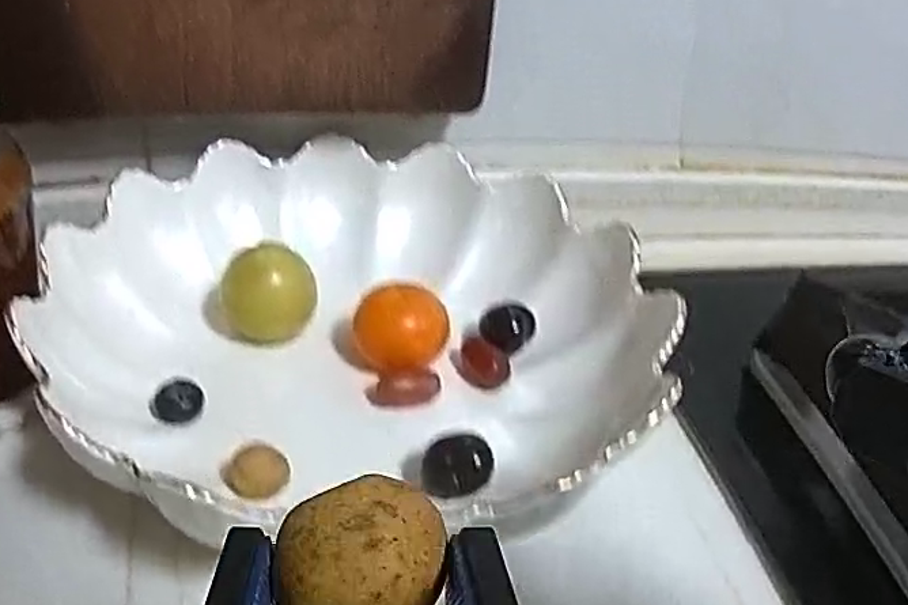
1. which one is shorter in length in real life, the green fruit at (x=267, y=294) or the small tan round fruit at (x=356, y=545)?
the small tan round fruit
2. For the small tan round fruit at (x=356, y=545) to end up at the white scalloped bowl at (x=123, y=313), does it shift right or left?
left
3. To place the green fruit at (x=267, y=294) at the horizontal centre of the image, should we move it left or right?
right
4. With the white scalloped bowl at (x=123, y=313) as the reference, is the small tan round fruit at (x=356, y=545) down or up on screen?
down
